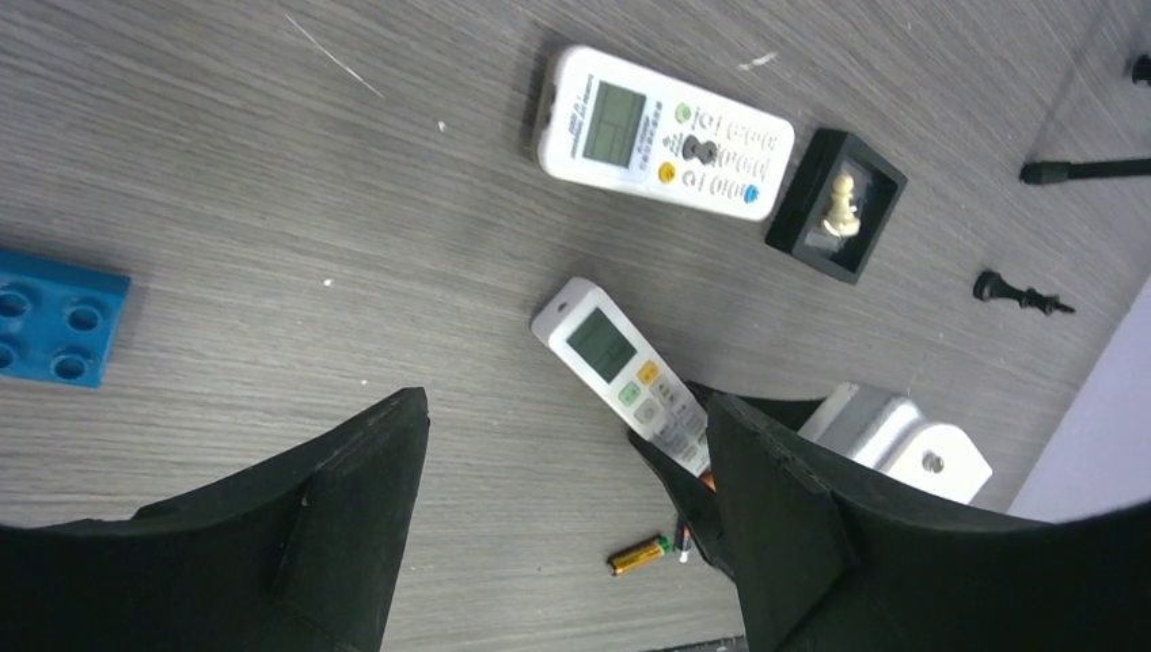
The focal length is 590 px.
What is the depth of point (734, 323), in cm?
34.2
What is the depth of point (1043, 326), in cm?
56.3
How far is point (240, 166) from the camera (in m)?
0.194
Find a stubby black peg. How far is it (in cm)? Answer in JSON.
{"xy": [992, 288], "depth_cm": 46.1}
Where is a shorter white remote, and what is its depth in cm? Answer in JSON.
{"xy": [581, 326], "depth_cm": 26.4}
